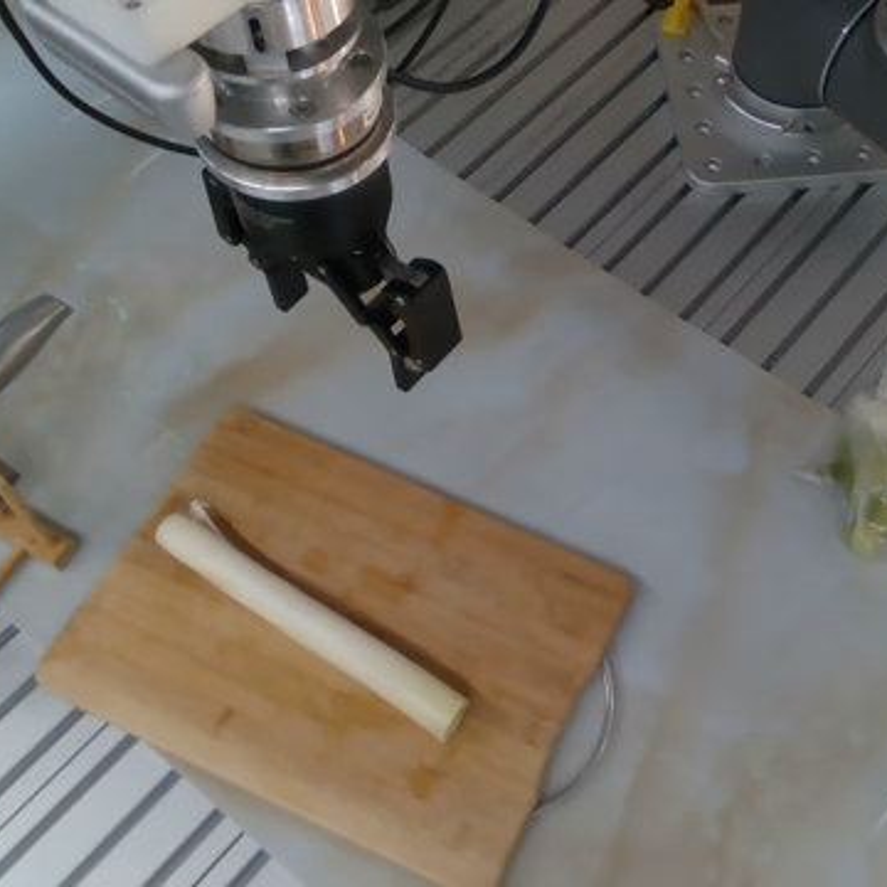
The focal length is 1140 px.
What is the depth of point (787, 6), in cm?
91.2
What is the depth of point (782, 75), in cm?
96.7
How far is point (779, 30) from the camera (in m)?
0.933
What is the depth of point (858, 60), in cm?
89.2
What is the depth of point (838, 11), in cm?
89.7
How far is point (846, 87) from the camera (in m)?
0.909
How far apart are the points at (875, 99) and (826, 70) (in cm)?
5.2
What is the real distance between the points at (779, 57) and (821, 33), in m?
0.051
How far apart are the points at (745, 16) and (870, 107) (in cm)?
14.8
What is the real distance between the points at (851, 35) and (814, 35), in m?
0.032
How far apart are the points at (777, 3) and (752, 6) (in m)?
0.034
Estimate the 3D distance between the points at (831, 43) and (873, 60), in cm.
4.4
